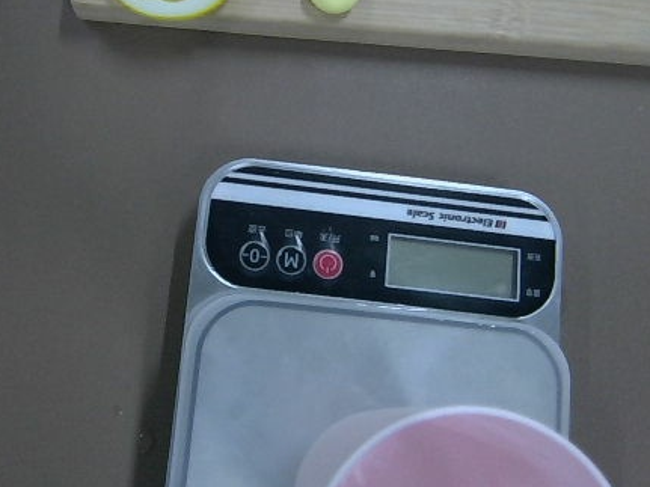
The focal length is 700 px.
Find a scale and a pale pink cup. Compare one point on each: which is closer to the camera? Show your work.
Scale: pixel (350, 291), depth ≈ 27.9 cm
Pale pink cup: pixel (451, 483), depth ≈ 23.1 cm
Depths: 23.1 < 27.9
Closer to the camera: pale pink cup
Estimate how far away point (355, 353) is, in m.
0.26
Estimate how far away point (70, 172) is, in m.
0.30
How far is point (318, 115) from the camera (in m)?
0.31
